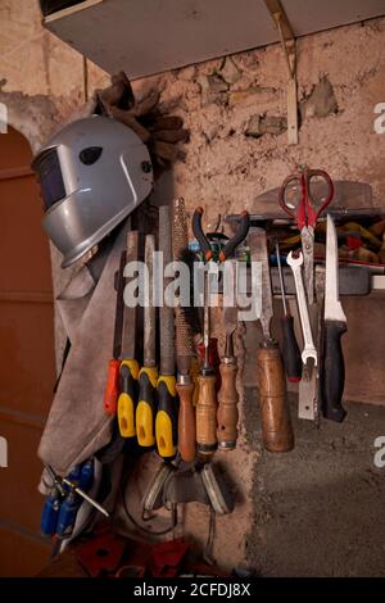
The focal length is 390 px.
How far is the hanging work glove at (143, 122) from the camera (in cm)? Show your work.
Edge pixels: (106, 87), (183, 159)
Physical span parallel to the image plane: about 28.8 cm
Span in the image = sqrt((183 - 106)^2 + (159 - 87)^2) = 105 px
Depth = focal length * physical span / span in the image = 390 * 28.8 / 105 = 107.0 cm
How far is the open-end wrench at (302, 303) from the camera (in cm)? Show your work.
Edge pixels: (291, 251), (307, 362)
Physical span parallel to the image plane: about 19.1 cm
Span in the image = sqrt((307 - 291)^2 + (362 - 251)^2) = 112 px
Depth = focal length * physical span / span in the image = 390 * 19.1 / 112 = 66.5 cm
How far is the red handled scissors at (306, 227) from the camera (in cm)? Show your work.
Edge pixels: (331, 178), (308, 303)
Physical span parallel to the image plane: about 22.0 cm
Span in the image = sqrt((331 - 308)^2 + (303 - 178)^2) = 127 px
Depth = focal length * physical span / span in the image = 390 * 22.0 / 127 = 67.6 cm
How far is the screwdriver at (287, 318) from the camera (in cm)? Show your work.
Edge pixels: (276, 243), (295, 383)
Physical span parallel to the image plane: about 24.9 cm
Span in the image = sqrt((295 - 276)^2 + (383 - 243)^2) = 141 px
Depth = focal length * physical span / span in the image = 390 * 24.9 / 141 = 68.9 cm
